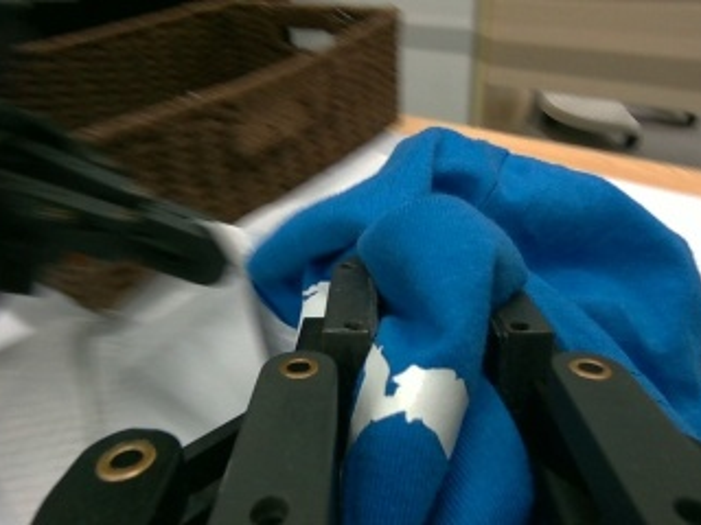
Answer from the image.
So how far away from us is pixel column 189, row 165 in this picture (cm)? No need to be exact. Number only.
34
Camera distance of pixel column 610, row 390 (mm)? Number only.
63
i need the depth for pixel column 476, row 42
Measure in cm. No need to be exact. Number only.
143
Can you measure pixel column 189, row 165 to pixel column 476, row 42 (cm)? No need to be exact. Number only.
134
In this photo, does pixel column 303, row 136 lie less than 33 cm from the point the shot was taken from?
no
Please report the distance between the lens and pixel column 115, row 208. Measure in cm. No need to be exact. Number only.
18
